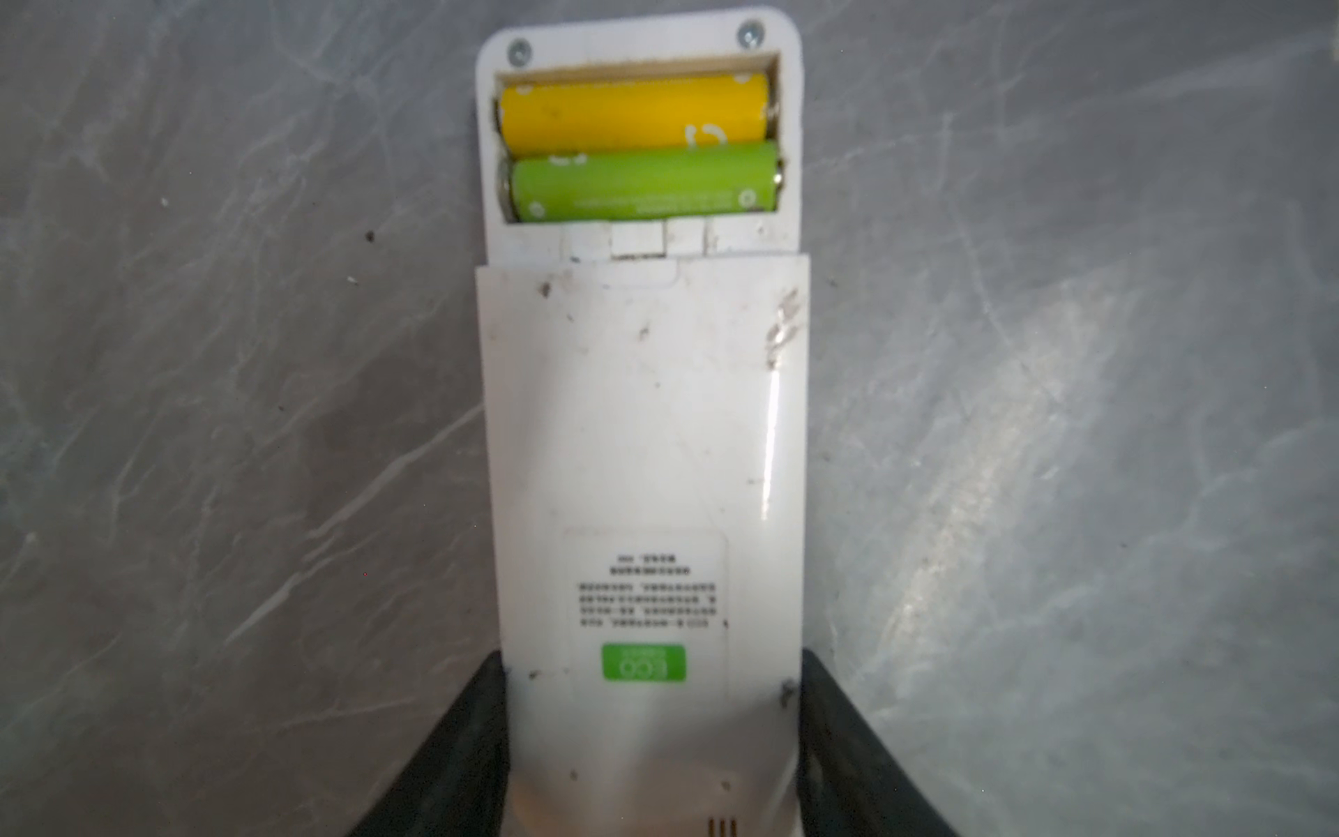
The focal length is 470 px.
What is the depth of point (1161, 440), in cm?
8.1
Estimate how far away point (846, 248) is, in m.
0.09
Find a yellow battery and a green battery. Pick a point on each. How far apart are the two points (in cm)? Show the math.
Yellow battery: pixel (694, 111), depth ≈ 7.7 cm
Green battery: pixel (713, 178), depth ≈ 7.6 cm
Difference in the image plane ≈ 1.1 cm
Depth difference = 7.7 − 7.6 = 0.1 cm
Total distance = √(difference in the image plane² + depth difference²) = √(1.1² + 0.1²) = 1.1 cm
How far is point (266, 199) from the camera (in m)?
0.11
